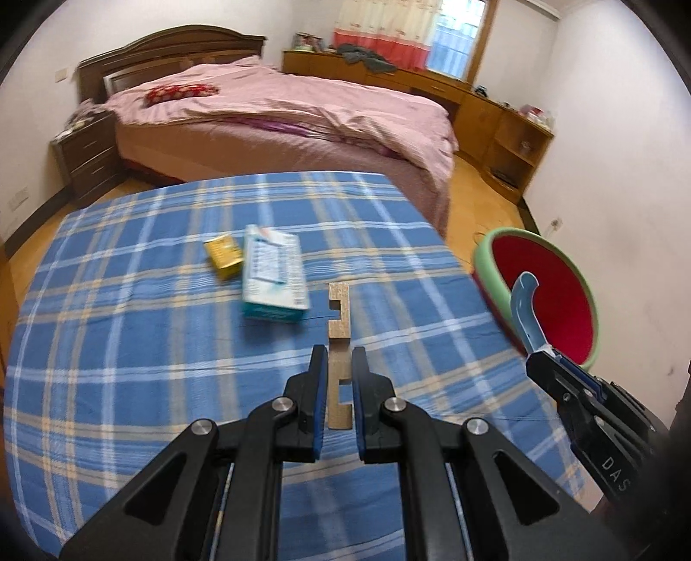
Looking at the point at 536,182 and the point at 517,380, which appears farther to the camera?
the point at 536,182

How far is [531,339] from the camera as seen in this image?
0.467 ft

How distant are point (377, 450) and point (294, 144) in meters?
0.918

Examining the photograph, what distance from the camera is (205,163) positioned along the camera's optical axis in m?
0.950

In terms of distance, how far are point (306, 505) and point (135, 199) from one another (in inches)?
16.39

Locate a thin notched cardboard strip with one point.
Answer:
(339,319)

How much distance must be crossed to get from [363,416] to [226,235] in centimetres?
22.2

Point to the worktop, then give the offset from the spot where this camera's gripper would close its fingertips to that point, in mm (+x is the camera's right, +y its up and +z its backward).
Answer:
(129,302), offset (-196, 19, -56)

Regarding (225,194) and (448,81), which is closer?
(225,194)

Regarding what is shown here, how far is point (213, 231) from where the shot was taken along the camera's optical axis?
26.5cm

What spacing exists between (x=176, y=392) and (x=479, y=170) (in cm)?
296.6

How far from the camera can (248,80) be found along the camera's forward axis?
1459 millimetres

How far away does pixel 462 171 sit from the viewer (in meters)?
2.229

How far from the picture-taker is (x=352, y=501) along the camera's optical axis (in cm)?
12.7

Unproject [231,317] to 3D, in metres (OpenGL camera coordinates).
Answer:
(-0.090, -0.026, -0.202)

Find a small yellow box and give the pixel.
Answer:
(223, 256)

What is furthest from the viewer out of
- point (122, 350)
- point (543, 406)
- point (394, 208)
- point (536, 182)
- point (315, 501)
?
point (536, 182)

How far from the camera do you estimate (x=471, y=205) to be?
68.41 inches

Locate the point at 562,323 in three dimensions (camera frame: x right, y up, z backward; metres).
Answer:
(0.374, -0.066, -0.334)

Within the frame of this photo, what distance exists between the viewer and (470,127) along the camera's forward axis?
2.254 m
